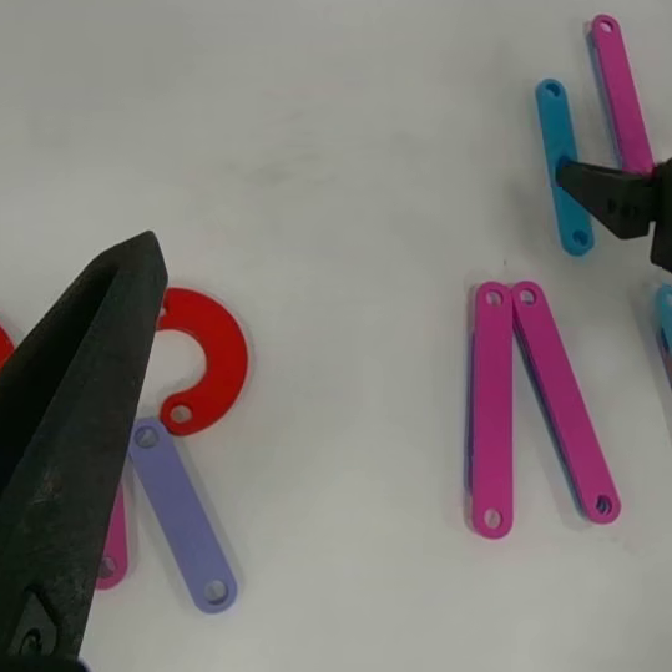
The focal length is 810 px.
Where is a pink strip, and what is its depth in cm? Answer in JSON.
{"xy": [536, 323], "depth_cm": 42.0}
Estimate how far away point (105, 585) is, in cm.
32.0
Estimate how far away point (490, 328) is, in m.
0.41
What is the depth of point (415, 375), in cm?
40.0
